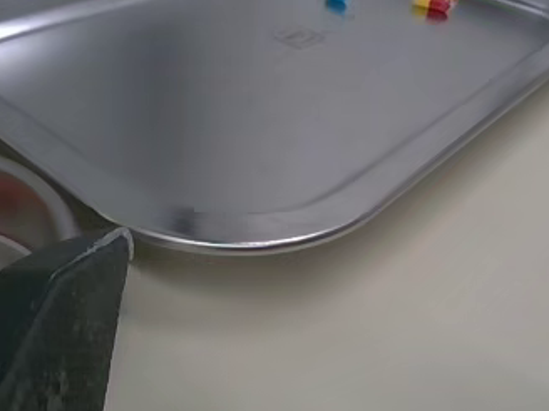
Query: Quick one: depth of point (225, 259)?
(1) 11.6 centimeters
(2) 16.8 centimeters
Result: (2)
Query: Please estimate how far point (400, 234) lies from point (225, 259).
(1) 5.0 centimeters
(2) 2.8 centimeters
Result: (1)
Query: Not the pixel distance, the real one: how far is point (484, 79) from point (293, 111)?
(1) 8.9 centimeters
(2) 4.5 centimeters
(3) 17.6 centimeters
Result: (1)
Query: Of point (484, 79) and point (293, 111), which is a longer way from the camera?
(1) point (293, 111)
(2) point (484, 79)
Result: (2)
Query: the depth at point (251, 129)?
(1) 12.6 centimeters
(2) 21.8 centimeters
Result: (2)
